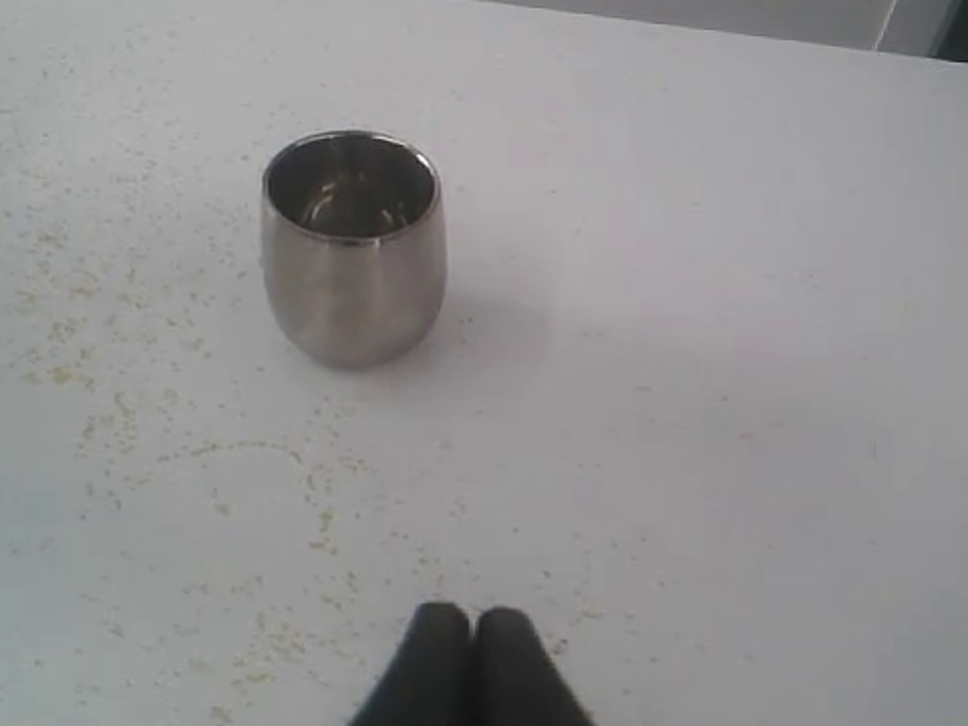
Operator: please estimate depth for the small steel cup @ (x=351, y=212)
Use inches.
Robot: 16.0
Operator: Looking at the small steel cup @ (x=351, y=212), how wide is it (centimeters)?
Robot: 7.0
